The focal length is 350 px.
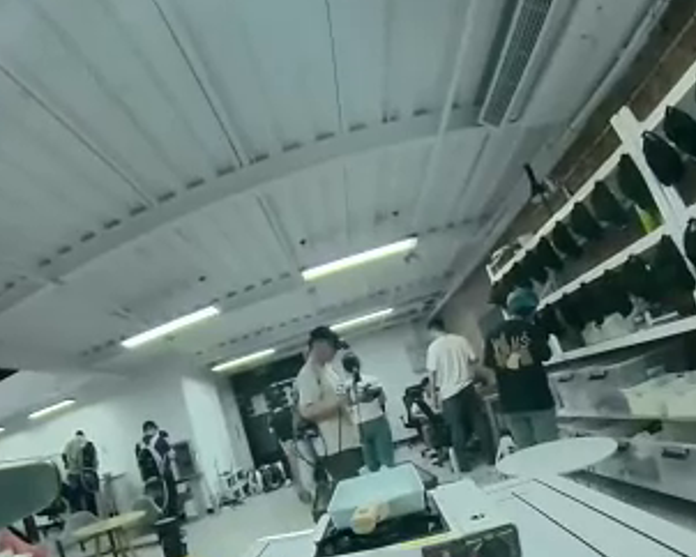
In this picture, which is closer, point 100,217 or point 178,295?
point 100,217

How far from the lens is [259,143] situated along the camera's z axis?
8.833 feet

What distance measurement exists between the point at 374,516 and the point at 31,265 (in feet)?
12.19

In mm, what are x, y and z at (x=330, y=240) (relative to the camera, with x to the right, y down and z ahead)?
(-214, -486, 4538)

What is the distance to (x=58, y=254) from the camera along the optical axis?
266.6 centimetres

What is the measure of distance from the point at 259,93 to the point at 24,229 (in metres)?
2.13

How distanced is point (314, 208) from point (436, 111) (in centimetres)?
150.3

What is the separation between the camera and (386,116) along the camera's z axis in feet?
9.46

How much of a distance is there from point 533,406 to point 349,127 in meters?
2.57

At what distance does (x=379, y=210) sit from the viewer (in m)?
4.22

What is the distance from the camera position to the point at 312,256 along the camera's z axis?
4.83 m

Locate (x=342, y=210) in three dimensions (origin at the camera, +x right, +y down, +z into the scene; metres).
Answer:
(-0.057, -0.757, 4.000)

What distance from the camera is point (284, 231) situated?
13.055 feet

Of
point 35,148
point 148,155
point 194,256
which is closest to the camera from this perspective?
point 35,148

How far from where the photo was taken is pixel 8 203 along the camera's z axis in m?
1.94

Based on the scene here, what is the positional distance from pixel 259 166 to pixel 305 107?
0.60m

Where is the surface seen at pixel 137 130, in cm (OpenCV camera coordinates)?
(-132.5, -106.4, 208.7)

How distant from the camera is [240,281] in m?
4.73

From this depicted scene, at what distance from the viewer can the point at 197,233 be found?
3.38m

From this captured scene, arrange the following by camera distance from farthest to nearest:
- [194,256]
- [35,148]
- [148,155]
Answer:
1. [194,256]
2. [148,155]
3. [35,148]

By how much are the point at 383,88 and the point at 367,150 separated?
47.9cm

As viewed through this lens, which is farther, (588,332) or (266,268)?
(266,268)
